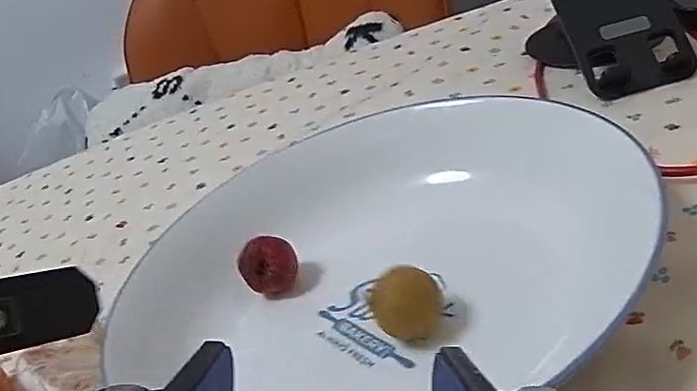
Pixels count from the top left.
Prompt: If the picture were gradually cropped from its left side, which of the small red fruit at (x=268, y=263) or the brownish fruit at (x=406, y=302) would survive longer?
Response: The brownish fruit.

Prompt: Seen from behind a backlit sign showing this photo, does the brownish fruit at (x=406, y=302) appear to the left or right of the small red fruit at (x=268, y=263)?
Response: Left.

